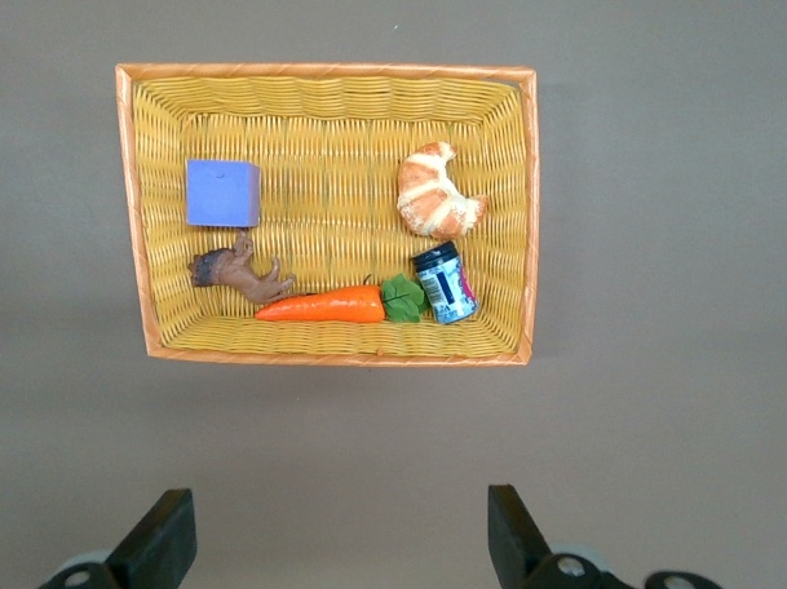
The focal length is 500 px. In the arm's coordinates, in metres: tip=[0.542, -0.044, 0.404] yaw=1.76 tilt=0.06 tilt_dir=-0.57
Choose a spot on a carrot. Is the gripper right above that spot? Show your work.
Carrot: at (357, 304)
Where the gripper would land: (377, 313)
Gap right in the image ≈ -0.020 m
Gap up in the image ≈ 0.010 m
Image right, in the arm's axes = (cos(yaw), sin(yaw)) = (cos(1.76), sin(1.76)) = (-0.188, 0.982)
Image up, in the arm's axes = (-sin(yaw), cos(yaw)) = (-0.982, -0.188)
Move = gap right × image right + gap up × image up = -0.020 × (-0.188, 0.982) + 0.010 × (-0.982, -0.188) = (-0.006, -0.022) m
New position = tip + move = (0.542, -0.044) + (-0.006, -0.022) = (0.536, -0.066) m
Distance to move = √((-0.006)² + (-0.022)²) = 0.023 m
Lined up (within 0.02 m)? 0.023 ≥ 0.02, so no
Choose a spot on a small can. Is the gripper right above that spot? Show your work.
Small can: at (438, 265)
Where the gripper would land: (377, 313)
Gap right in the image ≈ 0.063 m
Gap up in the image ≈ 0.050 m
Image right, in the arm's axes = (cos(yaw), sin(yaw)) = (cos(1.76), sin(1.76)) = (-0.188, 0.982)
Image up, in the arm's axes = (-sin(yaw), cos(yaw)) = (-0.982, -0.188)
Move = gap right × image right + gap up × image up = 0.063 × (-0.188, 0.982) + 0.050 × (-0.982, -0.188) = (-0.061, 0.052) m
New position = tip + move = (0.542, -0.044) + (-0.061, 0.052) = (0.481, 0.008) m
Distance to move = √((-0.061)² + 0.052²) = 0.080 m
Lined up (within 0.02 m)? 0.080 ≥ 0.02, so no
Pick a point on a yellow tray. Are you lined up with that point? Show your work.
Yellow tray: at (328, 132)
Where the gripper would land: (377, 313)
Gap right in the image ≈ -0.050 m
Gap up in the image ≈ 0.189 m
Image right, in the arm's axes = (cos(yaw), sin(yaw)) = (cos(1.76), sin(1.76)) = (-0.188, 0.982)
Image up, in the arm's axes = (-sin(yaw), cos(yaw)) = (-0.982, -0.188)
Move = gap right × image right + gap up × image up = -0.050 × (-0.188, 0.982) + 0.189 × (-0.982, -0.188) = (-0.176, -0.085) m
New position = tip + move = (0.542, -0.044) + (-0.176, -0.085) = (0.366, -0.129) m
Distance to move = √((-0.176)² + (-0.085)²) = 0.195 m
Lined up (within 0.02 m)? 0.195 ≥ 0.02, so no
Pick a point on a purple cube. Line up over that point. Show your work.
Purple cube: at (222, 187)
Where the gripper would land: (377, 313)
Gap right in the image ≈ -0.147 m
Gap up in the image ≈ 0.128 m
Image right, in the arm's axes = (cos(yaw), sin(yaw)) = (cos(1.76), sin(1.76)) = (-0.188, 0.982)
Image up, in the arm's axes = (-sin(yaw), cos(yaw)) = (-0.982, -0.188)
Move = gap right × image right + gap up × image up = -0.147 × (-0.188, 0.982) + 0.128 × (-0.982, -0.188) = (-0.098, -0.168) m
New position = tip + move = (0.542, -0.044) + (-0.098, -0.168) = (0.444, -0.212) m
Distance to move = √((-0.098)² + (-0.168)²) = 0.194 m
Already lined up (within 0.02 m)? 0.194 ≥ 0.02, so no
